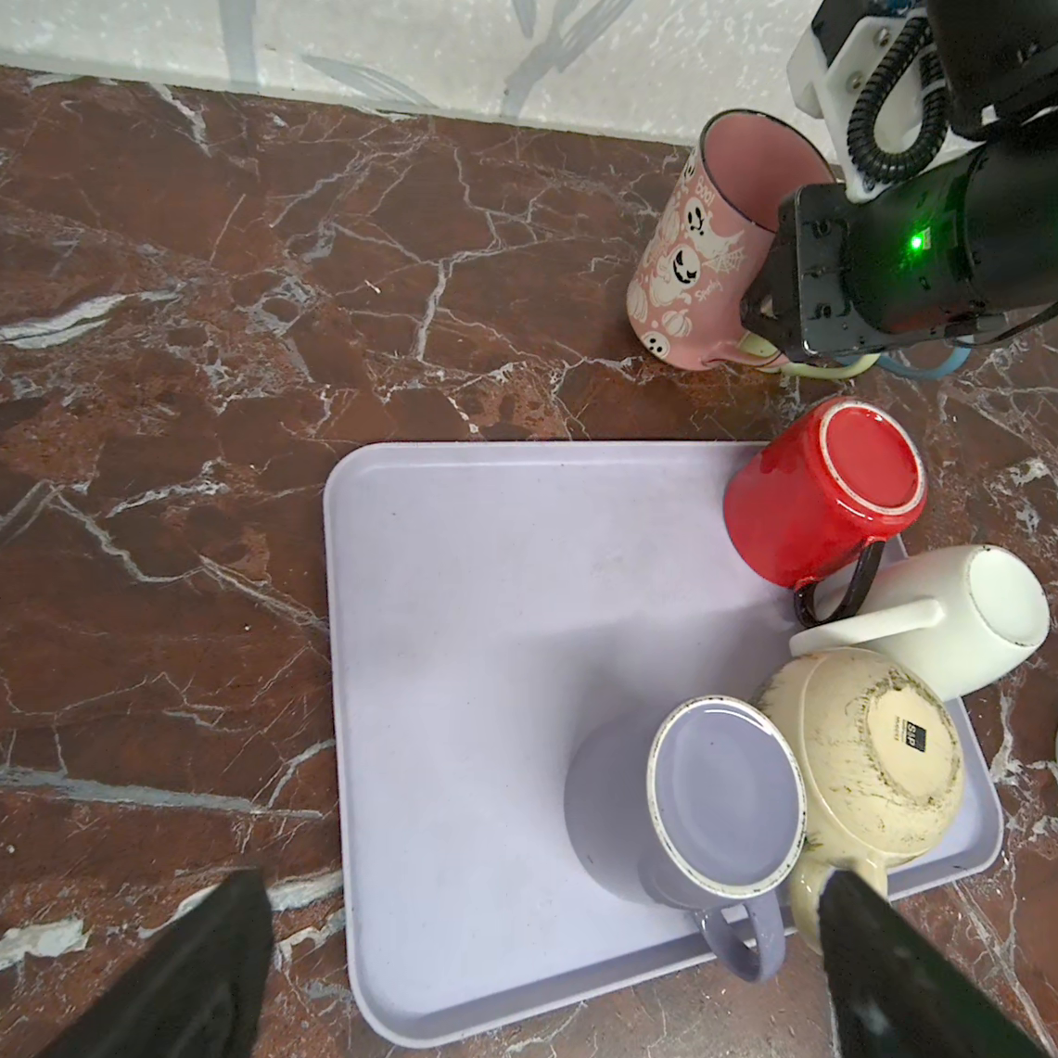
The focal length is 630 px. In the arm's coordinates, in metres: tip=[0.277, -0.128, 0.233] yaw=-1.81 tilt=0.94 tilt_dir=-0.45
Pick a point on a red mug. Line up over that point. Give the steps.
Red mug: pixel (831, 489)
Going straight down, the gripper lands at: (411, 890)
Error right in the picture: about 0.201 m
Error up in the picture: about 0.181 m
Picture right, in the arm's axes = (cos(yaw), sin(yaw)) = (cos(-1.81), sin(-1.81)) = (-0.237, -0.972)
Picture up, in the arm's axes = (-sin(yaw), cos(yaw)) = (0.972, -0.237)
Move = error right * picture right + error up * picture up = 0.201 * (-0.237, -0.972) + 0.181 * (0.972, -0.237) = (0.128, -0.238) m
New position = tip + move = (0.277, -0.128) + (0.128, -0.238) = (0.405, -0.366) m
Length of the move = sqrt(0.128^2 + (-0.238)^2) = 0.270 m
Lined up before the move (within 0.02 m)? 0.270 >= 0.02, so no
